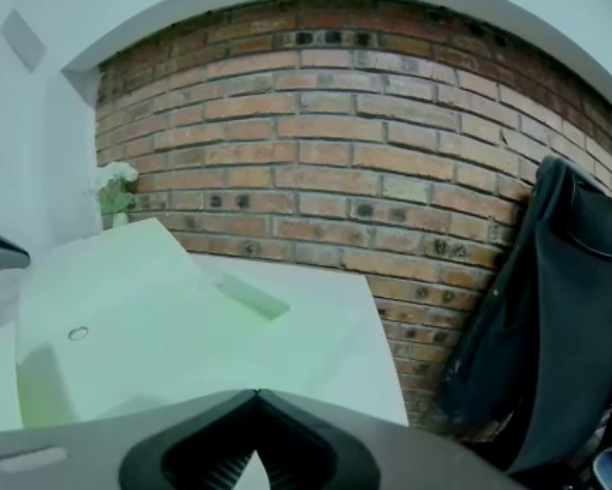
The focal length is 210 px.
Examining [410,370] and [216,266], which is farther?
[410,370]

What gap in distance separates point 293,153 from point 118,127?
0.592 meters

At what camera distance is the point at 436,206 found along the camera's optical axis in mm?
478

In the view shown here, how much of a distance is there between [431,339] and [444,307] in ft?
0.324

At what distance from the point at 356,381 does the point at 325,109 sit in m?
0.517

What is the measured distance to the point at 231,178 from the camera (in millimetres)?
514

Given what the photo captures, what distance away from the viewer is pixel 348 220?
50.6cm

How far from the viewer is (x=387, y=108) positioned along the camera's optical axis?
45.1 centimetres

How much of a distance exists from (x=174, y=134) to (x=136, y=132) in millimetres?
159

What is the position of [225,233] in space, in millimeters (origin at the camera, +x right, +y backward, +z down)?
(-211, -543, -35)

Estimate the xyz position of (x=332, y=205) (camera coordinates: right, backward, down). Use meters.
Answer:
(0.062, -0.503, -0.090)

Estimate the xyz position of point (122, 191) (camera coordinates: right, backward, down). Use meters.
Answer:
(-0.538, -0.504, -0.192)

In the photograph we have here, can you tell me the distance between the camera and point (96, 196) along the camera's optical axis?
0.440m

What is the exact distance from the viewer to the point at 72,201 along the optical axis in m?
0.466

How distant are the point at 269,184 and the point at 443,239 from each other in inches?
16.73

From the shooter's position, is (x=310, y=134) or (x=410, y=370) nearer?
(x=310, y=134)

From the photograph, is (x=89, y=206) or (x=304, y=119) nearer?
(x=304, y=119)

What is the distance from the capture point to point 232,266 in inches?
19.30

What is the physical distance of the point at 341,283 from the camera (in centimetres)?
45.3

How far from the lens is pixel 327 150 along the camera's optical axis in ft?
1.581

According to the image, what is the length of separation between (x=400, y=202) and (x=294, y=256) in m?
0.275
